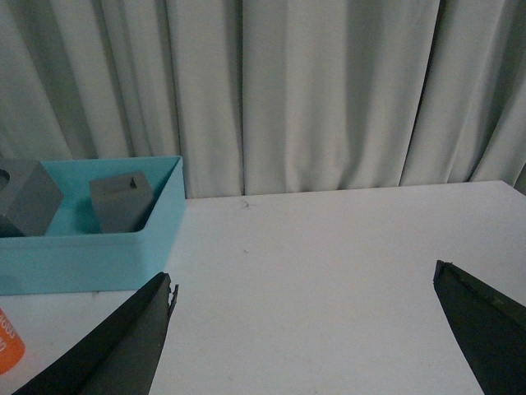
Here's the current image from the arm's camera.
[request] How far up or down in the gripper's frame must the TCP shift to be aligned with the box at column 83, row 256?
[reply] down 19.5 cm
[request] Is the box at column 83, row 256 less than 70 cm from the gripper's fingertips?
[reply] yes
